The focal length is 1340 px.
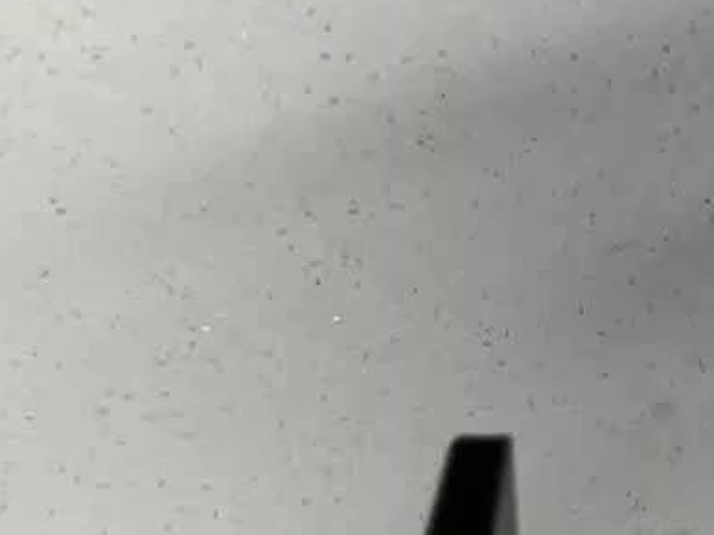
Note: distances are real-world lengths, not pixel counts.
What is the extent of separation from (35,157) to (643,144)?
0.213m

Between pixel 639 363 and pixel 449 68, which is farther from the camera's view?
pixel 639 363

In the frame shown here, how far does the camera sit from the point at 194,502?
530mm

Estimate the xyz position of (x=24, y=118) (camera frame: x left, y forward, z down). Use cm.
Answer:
(10.8, 48.7, -5.0)

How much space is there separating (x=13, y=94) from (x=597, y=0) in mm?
201

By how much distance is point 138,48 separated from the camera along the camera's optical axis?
481 millimetres

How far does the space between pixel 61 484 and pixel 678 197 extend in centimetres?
25.4

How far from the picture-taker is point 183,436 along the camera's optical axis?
0.522 meters

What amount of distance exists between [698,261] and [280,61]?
0.173 m

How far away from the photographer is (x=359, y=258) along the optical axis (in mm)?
505

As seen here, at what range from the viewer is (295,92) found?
48.7cm

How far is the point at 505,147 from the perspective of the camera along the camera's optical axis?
1.624 feet

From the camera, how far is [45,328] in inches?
19.97

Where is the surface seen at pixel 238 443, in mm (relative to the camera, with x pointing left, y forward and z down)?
(43, 524, 67)

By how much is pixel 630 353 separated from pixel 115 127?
0.206 meters

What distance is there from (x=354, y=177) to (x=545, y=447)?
0.435 feet

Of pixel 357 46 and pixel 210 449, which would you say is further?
pixel 210 449

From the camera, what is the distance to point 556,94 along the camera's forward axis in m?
0.490

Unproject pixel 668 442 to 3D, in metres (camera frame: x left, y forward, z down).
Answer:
(-0.126, 0.532, 0.071)

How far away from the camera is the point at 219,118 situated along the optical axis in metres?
0.488

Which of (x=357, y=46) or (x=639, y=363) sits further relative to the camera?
(x=639, y=363)
